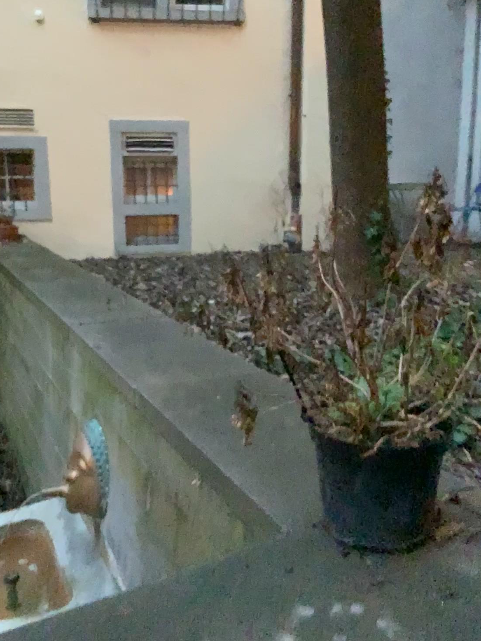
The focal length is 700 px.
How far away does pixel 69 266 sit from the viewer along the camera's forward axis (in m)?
4.56

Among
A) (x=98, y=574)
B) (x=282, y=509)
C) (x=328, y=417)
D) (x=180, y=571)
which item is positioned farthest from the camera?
(x=98, y=574)

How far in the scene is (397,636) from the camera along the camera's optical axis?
1.08 m

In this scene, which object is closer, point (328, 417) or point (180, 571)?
point (328, 417)

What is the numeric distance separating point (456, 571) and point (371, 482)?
21cm

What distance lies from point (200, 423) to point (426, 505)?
2.53 ft

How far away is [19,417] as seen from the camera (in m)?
4.47

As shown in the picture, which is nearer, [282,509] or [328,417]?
[328,417]

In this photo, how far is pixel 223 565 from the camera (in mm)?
1252

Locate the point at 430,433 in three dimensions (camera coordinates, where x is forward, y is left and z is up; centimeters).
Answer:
(132, -35, -21)

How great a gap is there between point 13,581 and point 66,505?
1.12ft

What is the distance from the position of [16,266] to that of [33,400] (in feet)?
3.40

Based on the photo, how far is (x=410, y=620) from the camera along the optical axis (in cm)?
112

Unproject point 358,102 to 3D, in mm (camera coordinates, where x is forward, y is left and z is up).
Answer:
(3962, -665, 1233)

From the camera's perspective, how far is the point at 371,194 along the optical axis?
13.6 feet

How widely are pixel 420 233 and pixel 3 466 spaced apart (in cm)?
382

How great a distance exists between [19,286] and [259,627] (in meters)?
3.55

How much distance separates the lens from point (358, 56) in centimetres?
387

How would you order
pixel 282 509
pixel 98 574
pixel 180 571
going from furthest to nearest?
pixel 98 574 > pixel 180 571 > pixel 282 509

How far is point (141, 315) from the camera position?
3.23 metres

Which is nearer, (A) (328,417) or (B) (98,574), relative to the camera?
(A) (328,417)

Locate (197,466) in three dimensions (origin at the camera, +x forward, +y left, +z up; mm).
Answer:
(1809, 111, -375)

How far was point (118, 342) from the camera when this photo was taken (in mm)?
2796
